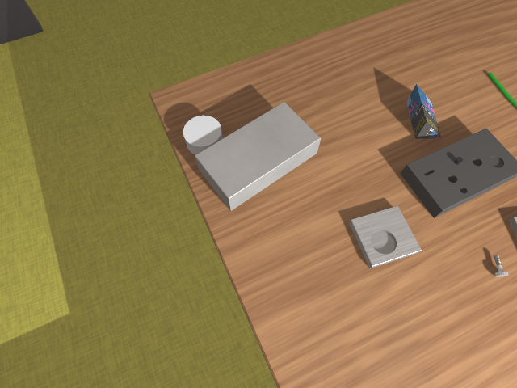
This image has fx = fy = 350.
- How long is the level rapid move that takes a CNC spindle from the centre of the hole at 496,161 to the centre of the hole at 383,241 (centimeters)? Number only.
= 18
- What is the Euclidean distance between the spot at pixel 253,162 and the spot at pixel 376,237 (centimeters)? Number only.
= 17
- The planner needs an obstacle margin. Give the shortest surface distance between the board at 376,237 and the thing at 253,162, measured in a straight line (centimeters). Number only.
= 10
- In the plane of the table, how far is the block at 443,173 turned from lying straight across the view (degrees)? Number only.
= 26
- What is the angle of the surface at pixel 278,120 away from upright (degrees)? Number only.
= 90
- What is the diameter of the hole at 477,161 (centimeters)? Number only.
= 1
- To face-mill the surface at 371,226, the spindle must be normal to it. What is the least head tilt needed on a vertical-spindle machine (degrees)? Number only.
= 1
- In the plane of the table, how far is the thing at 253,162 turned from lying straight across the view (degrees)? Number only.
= 37
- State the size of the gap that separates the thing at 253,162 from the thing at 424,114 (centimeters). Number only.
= 13
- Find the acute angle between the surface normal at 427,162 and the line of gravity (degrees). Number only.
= 0
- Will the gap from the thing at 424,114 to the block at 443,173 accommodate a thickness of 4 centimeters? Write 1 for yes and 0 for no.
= 0
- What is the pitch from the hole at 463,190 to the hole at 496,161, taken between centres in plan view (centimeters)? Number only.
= 6
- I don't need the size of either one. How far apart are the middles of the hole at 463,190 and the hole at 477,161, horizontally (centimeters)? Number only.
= 5
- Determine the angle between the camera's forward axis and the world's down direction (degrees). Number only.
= 26
